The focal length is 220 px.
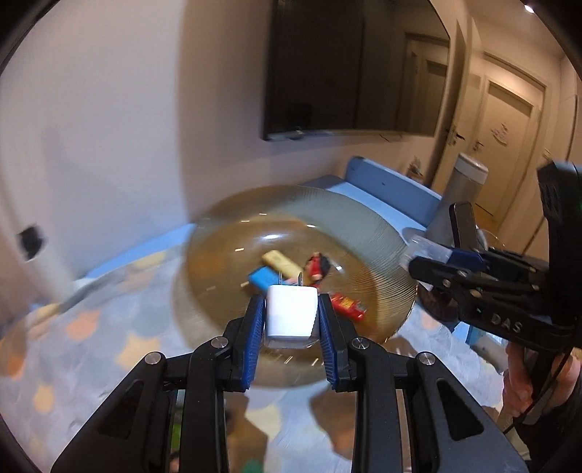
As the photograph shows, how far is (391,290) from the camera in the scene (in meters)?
0.253

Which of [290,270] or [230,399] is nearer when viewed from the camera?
[230,399]

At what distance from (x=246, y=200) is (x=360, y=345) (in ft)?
0.899

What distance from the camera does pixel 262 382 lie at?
18.9cm

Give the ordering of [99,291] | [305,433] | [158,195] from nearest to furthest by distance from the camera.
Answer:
[305,433] < [99,291] < [158,195]

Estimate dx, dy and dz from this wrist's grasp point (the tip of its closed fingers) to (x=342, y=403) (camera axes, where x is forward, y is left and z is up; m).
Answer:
(0.045, -0.054, -0.124)

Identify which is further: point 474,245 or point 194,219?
point 194,219

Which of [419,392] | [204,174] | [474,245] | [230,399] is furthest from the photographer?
[204,174]

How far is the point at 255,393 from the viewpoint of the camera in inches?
7.05

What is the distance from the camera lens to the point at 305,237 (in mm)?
353

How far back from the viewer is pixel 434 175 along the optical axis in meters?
1.364

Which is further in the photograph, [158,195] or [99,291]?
[158,195]

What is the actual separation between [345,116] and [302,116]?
10.8 cm

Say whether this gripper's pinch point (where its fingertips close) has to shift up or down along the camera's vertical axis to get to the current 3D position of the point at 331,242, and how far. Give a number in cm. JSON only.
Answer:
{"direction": "up", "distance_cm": 3.6}

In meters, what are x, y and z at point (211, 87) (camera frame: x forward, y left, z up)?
(0.262, 0.116, 0.234)

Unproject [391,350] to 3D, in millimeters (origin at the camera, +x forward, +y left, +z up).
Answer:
(221, -121, -127)

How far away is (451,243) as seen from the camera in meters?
0.348

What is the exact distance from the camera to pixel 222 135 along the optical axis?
32.8 cm

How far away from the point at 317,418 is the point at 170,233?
0.352 meters

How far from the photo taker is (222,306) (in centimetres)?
22.9

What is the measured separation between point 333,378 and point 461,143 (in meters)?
1.812

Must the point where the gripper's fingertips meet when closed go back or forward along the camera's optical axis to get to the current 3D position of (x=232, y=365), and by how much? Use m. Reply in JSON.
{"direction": "back", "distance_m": 0.060}

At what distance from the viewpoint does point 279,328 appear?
10.1 centimetres

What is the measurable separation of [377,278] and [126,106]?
1.383ft

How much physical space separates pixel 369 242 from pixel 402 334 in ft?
0.471

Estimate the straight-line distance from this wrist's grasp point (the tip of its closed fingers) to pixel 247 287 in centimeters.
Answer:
15.2

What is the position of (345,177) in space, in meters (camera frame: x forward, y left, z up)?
(0.580, -0.154, 0.178)
